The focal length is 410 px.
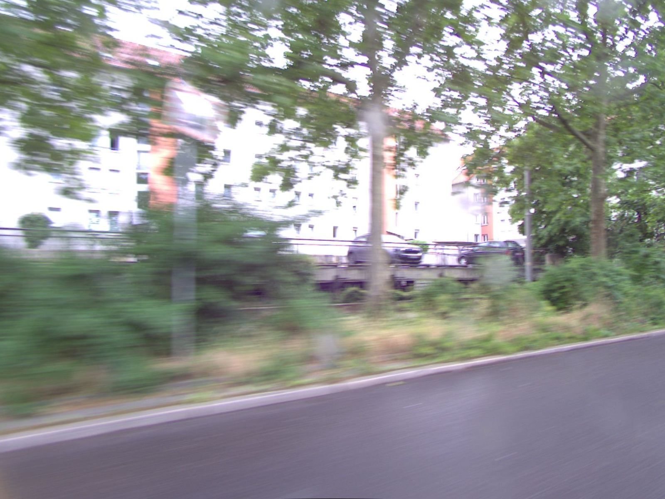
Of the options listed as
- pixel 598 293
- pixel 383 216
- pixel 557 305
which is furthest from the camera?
pixel 557 305

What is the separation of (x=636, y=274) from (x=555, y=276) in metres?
2.71

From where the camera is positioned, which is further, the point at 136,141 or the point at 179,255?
the point at 136,141

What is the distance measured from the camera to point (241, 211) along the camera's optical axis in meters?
6.03

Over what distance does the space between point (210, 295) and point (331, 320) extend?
1494mm

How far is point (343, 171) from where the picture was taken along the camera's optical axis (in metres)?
11.3

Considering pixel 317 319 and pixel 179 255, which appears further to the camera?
pixel 317 319

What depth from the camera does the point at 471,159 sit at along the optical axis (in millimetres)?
10572

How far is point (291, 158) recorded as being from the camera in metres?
10.6

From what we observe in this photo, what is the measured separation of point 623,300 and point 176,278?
376 inches

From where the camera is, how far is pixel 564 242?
69.4 feet

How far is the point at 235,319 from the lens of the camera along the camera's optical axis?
5.43m

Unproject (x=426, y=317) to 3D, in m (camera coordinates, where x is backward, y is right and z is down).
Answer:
(-6.19, 1.43, 0.99)

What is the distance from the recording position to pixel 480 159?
10355 millimetres

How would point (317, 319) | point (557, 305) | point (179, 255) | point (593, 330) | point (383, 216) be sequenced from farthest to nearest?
point (557, 305)
point (593, 330)
point (383, 216)
point (317, 319)
point (179, 255)

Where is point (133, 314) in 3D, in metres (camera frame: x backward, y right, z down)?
(-4.01, -1.95, 0.62)

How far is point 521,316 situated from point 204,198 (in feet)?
19.9

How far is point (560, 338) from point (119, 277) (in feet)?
23.4

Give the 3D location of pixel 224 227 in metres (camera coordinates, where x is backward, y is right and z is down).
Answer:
(-4.93, -1.30, -0.25)

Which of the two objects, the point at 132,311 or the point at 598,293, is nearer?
the point at 132,311

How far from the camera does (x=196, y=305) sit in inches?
204

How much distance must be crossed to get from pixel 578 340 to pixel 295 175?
683 centimetres

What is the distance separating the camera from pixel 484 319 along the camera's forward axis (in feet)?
26.0
